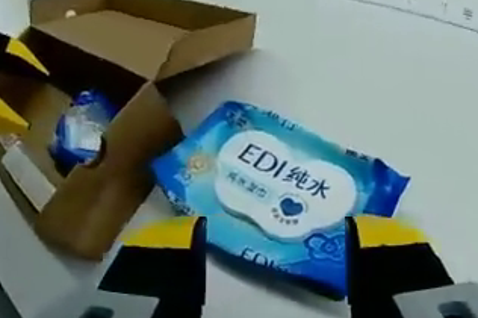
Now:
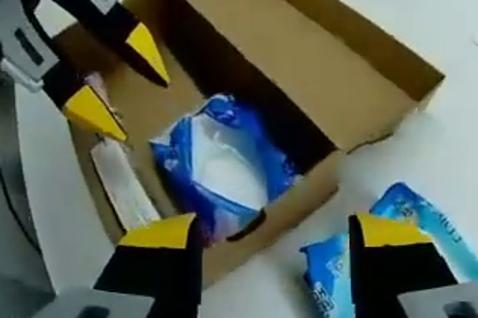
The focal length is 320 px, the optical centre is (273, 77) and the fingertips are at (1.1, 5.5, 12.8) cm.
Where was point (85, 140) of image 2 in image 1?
out of view
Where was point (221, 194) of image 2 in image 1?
[88, 149]
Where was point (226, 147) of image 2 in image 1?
[90, 123]
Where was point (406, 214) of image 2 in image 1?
[240, 124]
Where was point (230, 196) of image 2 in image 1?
[93, 148]
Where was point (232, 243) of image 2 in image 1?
[88, 170]
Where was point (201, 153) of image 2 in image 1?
[75, 134]
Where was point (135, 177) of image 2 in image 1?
[33, 164]
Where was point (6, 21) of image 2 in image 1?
out of view
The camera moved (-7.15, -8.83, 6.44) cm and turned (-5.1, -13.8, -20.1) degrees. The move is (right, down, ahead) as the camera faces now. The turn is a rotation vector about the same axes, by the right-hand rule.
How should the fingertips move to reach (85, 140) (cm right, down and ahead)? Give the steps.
In image 1: out of view, so can't triangulate
Depth ≈ 23.7 cm
Right of the camera ≈ -16.2 cm
Down from the camera ≈ 5.4 cm
From the fingertips = (right, down, depth) − fingertips = (-16.2, 5.4, 23.7) − (1.1, 5.5, 12.8) = (-17.3, -0.1, 10.9) cm
If I closed now, would that point be between the fingertips? no
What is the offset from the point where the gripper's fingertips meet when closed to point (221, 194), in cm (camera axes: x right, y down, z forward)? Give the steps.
In image 1: (88, 149)
Lens distortion: large, but it has little effect on this depth
Corrected for the turn = (88, 149) rotated by (5.1, 13.8, 20.1) degrees = (173, 67)
Parallax in y = 67 − 194 = -127 px
Pixels from centre = 67 − 77 = -10 px
Depth = (focal length × move down − pixels from centre × move ahead) ÷ parallax = (320 × (-8.83) − (-10) × 6.44) ÷ (-127) = (-2825.6 − (-64.4)) ÷ (-127) = -2761.2 ÷ (-127) = 21.7 cm
Right of the camera ≈ -3.8 cm
Down from the camera ≈ 8.5 cm
From the fingertips = (right, down, depth) − fingertips = (-3.8, 8.5, 21.7) − (1.1, 5.5, 12.8) = (-4.9, 3.0, 8.9) cm
If I closed now, would that point be between the fingertips? no
